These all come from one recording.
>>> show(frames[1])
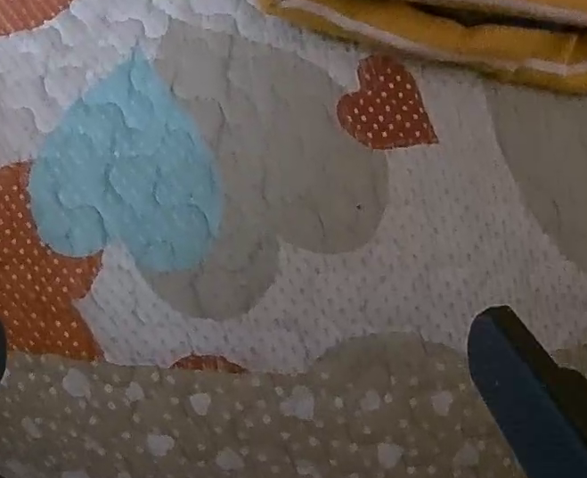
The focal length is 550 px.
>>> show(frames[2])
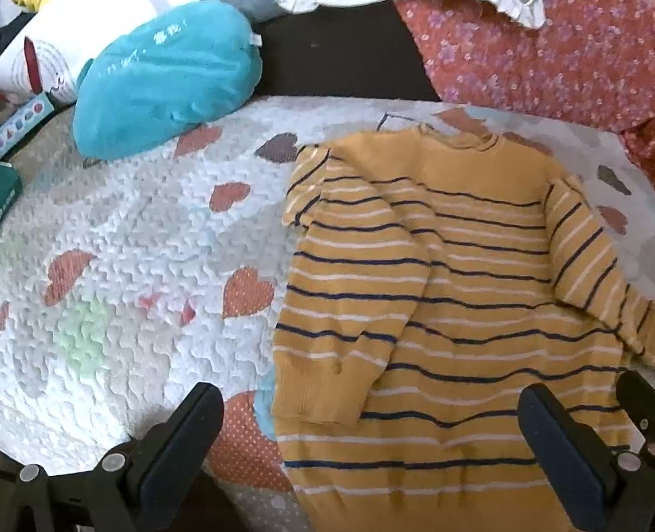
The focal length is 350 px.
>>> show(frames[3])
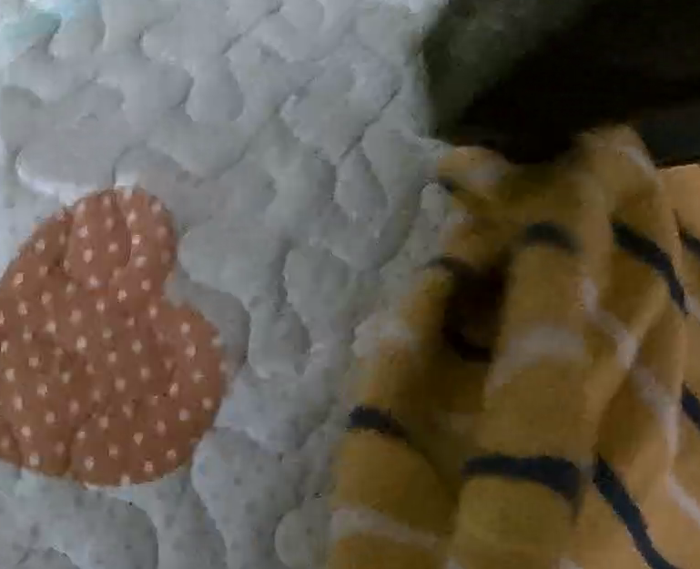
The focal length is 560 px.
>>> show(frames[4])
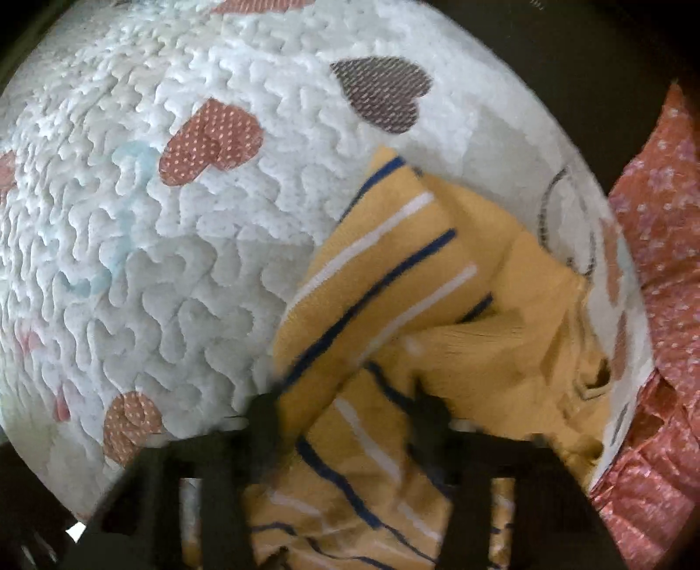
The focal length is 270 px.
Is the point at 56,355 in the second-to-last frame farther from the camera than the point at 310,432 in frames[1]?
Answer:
no
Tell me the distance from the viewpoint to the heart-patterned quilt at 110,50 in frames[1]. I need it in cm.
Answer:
roughly 23.0 cm
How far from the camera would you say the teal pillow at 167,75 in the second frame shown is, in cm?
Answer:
roughly 47.8 cm
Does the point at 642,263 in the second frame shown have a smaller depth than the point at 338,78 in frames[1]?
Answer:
no
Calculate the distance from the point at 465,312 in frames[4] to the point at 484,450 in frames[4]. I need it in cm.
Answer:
roughly 7.5 cm
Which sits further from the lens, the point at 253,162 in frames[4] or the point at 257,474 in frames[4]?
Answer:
the point at 253,162 in frames[4]
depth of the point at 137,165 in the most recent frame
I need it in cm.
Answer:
roughly 10.5 cm
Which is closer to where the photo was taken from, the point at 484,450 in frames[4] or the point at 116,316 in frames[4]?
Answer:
the point at 484,450 in frames[4]
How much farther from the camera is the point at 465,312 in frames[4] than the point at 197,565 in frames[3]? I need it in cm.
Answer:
2.9 cm
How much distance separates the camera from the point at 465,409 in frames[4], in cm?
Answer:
roughly 10.8 cm
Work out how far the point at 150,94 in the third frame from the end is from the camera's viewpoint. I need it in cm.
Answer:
roughly 47.7 cm
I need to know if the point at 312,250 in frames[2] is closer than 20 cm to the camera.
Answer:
no
